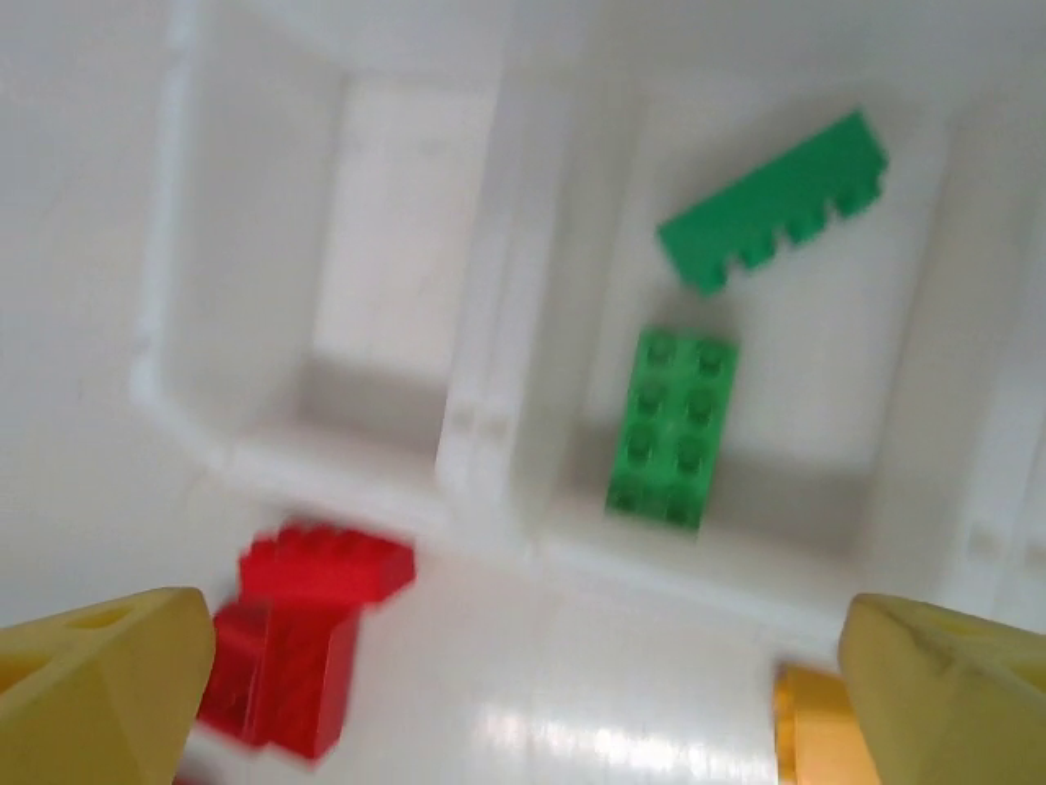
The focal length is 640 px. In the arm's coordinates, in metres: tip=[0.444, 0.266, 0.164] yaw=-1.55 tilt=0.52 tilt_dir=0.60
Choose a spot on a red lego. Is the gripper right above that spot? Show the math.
Red lego: pixel (329, 565)
Where the gripper would land: (638, 481)
Error right in the picture ≈ -0.115 m
Error up in the picture ≈ -0.038 m
Picture right, in the arm's axes = (cos(yaw), sin(yaw)) = (cos(-1.55), sin(-1.55)) = (0.021, -1.000)
Picture up, in the arm's axes = (-sin(yaw), cos(yaw)) = (1.000, 0.021)
Move = error right · picture right + error up · picture up = -0.115 · (0.021, -1.000) + (-0.038) · (1.000, 0.021) = (-0.040, 0.114) m
Target = tip + move = (0.444, 0.266) + (-0.040, 0.114) = (0.404, 0.380) m
Distance to move = √((-0.040)² + 0.114²) = 0.121 m
Lined up (within 0.02 m)? 0.121 ≥ 0.02, so no
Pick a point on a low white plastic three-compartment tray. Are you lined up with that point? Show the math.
Low white plastic three-compartment tray: pixel (409, 277)
Where the gripper would land: (638, 481)
Error right in the picture ≈ -0.094 m
Error up in the picture ≈ 0.074 m
Picture right, in the arm's axes = (cos(yaw), sin(yaw)) = (cos(-1.55), sin(-1.55)) = (0.021, -1.000)
Picture up, in the arm's axes = (-sin(yaw), cos(yaw)) = (1.000, 0.021)
Move = error right · picture right + error up · picture up = -0.094 · (0.021, -1.000) + 0.074 · (1.000, 0.021) = (0.072, 0.096) m
Target = tip + move = (0.444, 0.266) + (0.072, 0.096) = (0.516, 0.362) m
Distance to move = √(0.072² + 0.096²) = 0.120 m
Lined up (within 0.02 m)? 0.120 ≥ 0.02, so no
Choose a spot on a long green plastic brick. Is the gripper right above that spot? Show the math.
Long green plastic brick: pixel (834, 170)
Where the gripper would land: (638, 481)
Error right in the picture ≈ 0.056 m
Error up in the picture ≈ 0.094 m
Picture right, in the arm's axes = (cos(yaw), sin(yaw)) = (cos(-1.55), sin(-1.55)) = (0.021, -1.000)
Picture up, in the arm's axes = (-sin(yaw), cos(yaw)) = (1.000, 0.021)
Move = error right · picture right + error up · picture up = 0.056 · (0.021, -1.000) + 0.094 · (1.000, 0.021) = (0.095, -0.054) m
Target = tip + move = (0.444, 0.266) + (0.095, -0.054) = (0.539, 0.212) m
Distance to move = √(0.095² + (-0.054)²) = 0.109 m
Lined up (within 0.02 m)? 0.109 ≥ 0.02, so no
